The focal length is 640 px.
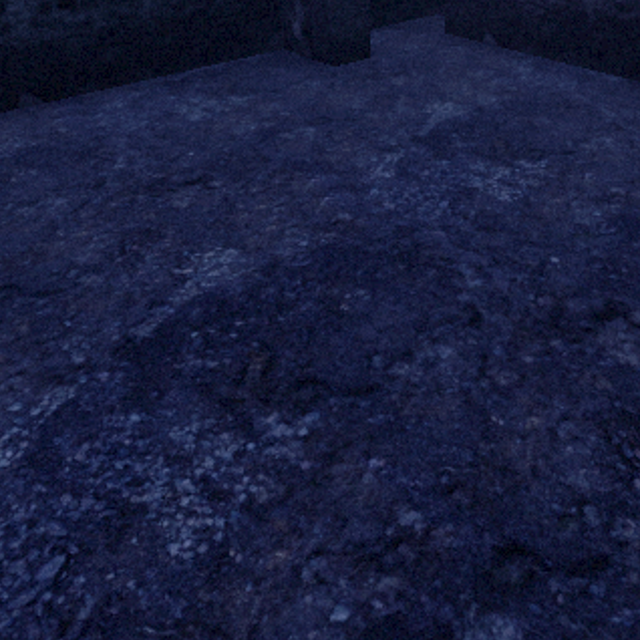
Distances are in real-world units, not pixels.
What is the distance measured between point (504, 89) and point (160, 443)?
17.8 ft

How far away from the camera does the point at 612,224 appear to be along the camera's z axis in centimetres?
440

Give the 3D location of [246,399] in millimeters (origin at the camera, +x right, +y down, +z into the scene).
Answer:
(-348, 363, 3354)

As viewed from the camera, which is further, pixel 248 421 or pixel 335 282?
pixel 335 282

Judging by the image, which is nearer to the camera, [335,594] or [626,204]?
[335,594]

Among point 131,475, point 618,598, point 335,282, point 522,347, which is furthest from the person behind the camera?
point 335,282

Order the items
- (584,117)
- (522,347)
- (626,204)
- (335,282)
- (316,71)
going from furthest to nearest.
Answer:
(316,71), (584,117), (626,204), (335,282), (522,347)

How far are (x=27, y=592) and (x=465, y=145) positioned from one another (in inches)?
178

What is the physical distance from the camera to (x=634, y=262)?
13.2ft

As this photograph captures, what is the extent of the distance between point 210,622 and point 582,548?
1.41 m

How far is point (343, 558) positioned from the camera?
2.67 metres

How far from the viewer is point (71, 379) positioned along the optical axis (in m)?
3.56

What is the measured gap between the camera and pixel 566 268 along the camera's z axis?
4019 millimetres

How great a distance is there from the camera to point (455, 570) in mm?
2592

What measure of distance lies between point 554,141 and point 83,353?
4.26m

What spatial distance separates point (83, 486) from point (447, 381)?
1731 mm

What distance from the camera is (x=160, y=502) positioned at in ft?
9.65

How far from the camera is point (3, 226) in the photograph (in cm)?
487

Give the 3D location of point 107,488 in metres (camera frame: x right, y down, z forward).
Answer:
(-0.89, 0.68, 3.02)

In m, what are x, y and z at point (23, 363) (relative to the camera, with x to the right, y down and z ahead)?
(-1.56, 0.19, 3.68)

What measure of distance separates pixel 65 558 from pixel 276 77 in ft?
19.5

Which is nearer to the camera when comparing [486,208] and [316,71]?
[486,208]

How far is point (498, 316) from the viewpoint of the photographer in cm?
370
